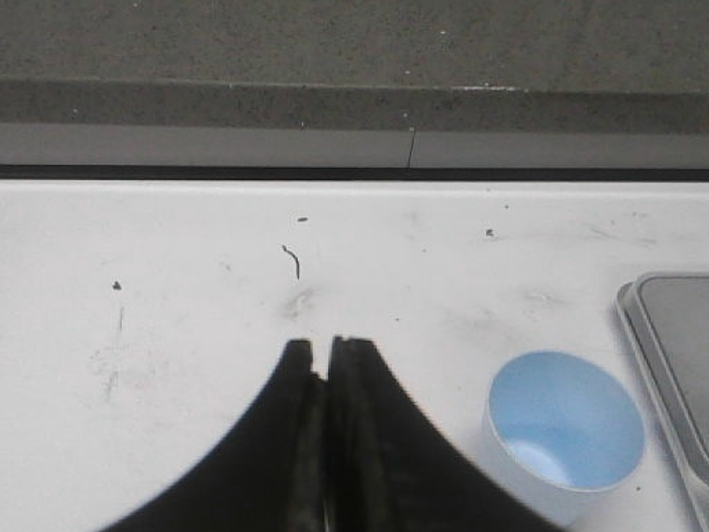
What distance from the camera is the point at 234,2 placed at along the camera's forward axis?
1.818ft

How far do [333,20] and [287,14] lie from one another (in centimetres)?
3.8

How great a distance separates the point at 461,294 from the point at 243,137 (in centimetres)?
20.6

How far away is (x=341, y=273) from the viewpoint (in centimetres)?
49.2

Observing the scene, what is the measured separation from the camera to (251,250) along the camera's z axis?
0.501 metres

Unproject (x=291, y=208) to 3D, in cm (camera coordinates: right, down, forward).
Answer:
(-5.0, -4.5, 53.3)

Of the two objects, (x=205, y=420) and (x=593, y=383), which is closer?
(x=593, y=383)

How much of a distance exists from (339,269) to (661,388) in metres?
0.220

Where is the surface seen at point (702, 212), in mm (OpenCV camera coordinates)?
(281, -44, 561)

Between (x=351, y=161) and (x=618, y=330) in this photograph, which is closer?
(x=618, y=330)

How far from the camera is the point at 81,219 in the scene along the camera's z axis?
1.672 ft

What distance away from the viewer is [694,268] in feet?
1.704

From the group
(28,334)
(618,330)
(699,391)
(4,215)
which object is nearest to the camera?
(699,391)

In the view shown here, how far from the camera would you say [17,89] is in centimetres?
47.0

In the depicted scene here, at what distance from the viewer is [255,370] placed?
434mm

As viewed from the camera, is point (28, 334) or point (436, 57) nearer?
point (28, 334)

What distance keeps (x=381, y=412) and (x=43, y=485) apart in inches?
13.65

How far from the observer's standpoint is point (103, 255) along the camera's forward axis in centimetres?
48.8

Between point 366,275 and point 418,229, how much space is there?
6.4cm

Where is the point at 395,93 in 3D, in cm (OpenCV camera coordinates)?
(3.0, -12.6, 49.1)

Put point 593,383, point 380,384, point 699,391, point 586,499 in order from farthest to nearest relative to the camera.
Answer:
1. point 699,391
2. point 593,383
3. point 586,499
4. point 380,384

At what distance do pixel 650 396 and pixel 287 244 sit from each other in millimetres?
264

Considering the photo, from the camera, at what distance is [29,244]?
490 millimetres
